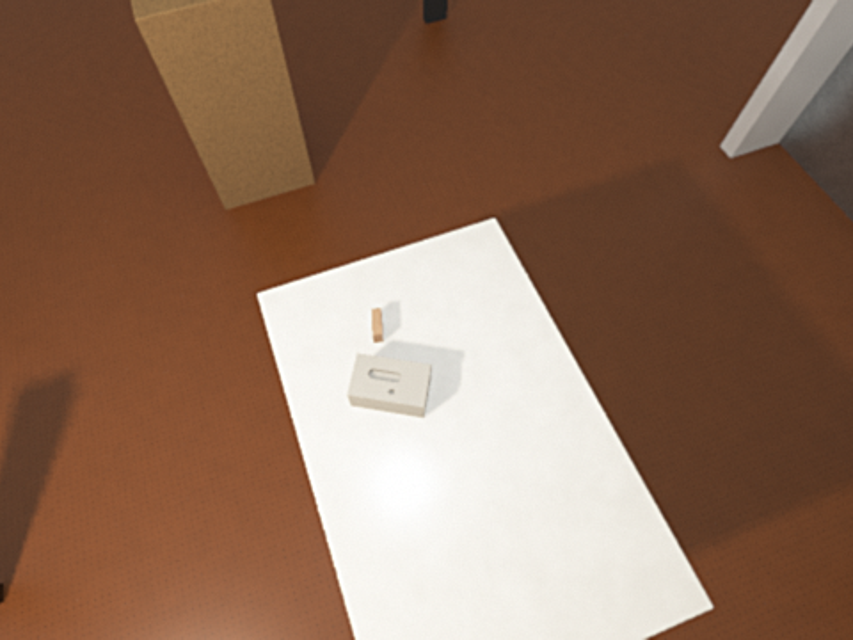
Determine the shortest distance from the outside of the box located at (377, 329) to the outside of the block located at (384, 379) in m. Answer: 0.06
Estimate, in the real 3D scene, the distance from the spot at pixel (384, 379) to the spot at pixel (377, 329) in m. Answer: 0.12
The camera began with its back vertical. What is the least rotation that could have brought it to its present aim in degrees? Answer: 62
